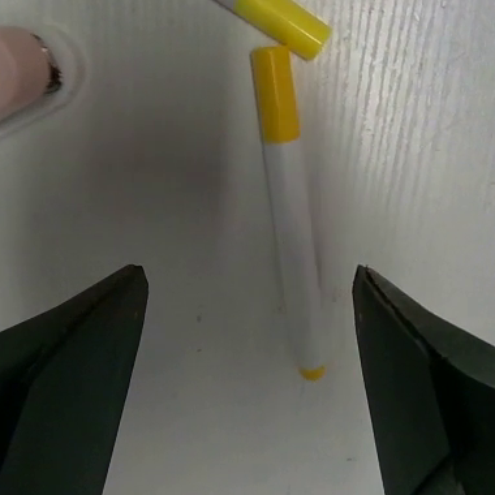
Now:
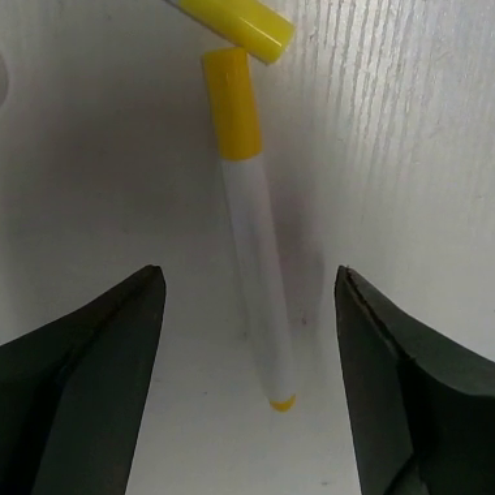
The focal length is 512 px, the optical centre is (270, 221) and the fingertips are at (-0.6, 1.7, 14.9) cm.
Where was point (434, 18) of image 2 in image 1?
[452, 23]
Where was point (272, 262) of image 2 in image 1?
[306, 241]
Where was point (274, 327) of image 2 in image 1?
[306, 302]
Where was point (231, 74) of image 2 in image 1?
[275, 68]
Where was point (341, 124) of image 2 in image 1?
[370, 115]
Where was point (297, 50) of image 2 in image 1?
[332, 50]
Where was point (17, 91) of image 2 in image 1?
[92, 83]
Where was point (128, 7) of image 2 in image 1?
[189, 12]
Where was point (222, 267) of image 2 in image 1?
[261, 244]
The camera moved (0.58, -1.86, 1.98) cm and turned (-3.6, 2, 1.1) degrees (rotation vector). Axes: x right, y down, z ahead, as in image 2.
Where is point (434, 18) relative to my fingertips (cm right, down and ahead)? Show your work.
Match in image 1: (452, 23)
Lens distortion: small
Corrected for the turn = (452, 23) rotated by (3.6, -2, -1.1) degrees = (433, -16)
Shift in y = -16 - 18 = -34 px
Pixels from centre = -16 - 221 = -237 px
Depth = (focal length × move down - pixels from centre × move ahead) / shift = (512 × (-1.86) - (-237) × 1.98) / (-34) = (-952.32 - (-469.26)) / (-34) = -483.06 / (-34) = 14.2 cm
Right of the camera = (x - centre x) × depth / focal length = (434 - 270) × 14.2 / 512 = 4.5 cm
Down from the camera = (y - centre y) × depth / focal length = (18 - 221) × 14.2 / 512 = -5.6 cm
Offset = (right, down, depth) - fingertips = (4.5, -5.6, 14.2) - (-0.6, 1.7, 14.9) = (5.1, -7.3, -0.7) cm
Would closing now pinch that exact spot? no
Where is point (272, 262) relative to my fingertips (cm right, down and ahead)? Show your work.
Match in image 1: (306, 241)
Lens distortion: small
Corrected for the turn = (306, 241) rotated by (3.6, -2, -1.1) degrees = (288, 208)
Shift in y = 208 - 262 = -54 px
Pixels from centre = 208 - 221 = -13 px
Depth = (focal length × move down - pixels from centre × move ahead) / shift = (512 × (-1.86) - (-13) × 1.98) / (-54) = (-952.32 - (-25.74)) / (-54) = -926.58 / (-54) = 17.2 cm
Right of the camera = (x - centre x) × depth / focal length = (272 - 270) × 17.2 / 512 = 0.1 cm
Down from the camera = (y - centre y) × depth / focal length = (262 - 221) × 17.2 / 512 = 1.4 cm
Offset = (right, down, depth) - fingertips = (0.1, 1.4, 17.2) - (-0.6, 1.7, 14.9) = (0.7, -0.3, 2.3) cm
Would closing now pinch that exact spot? no
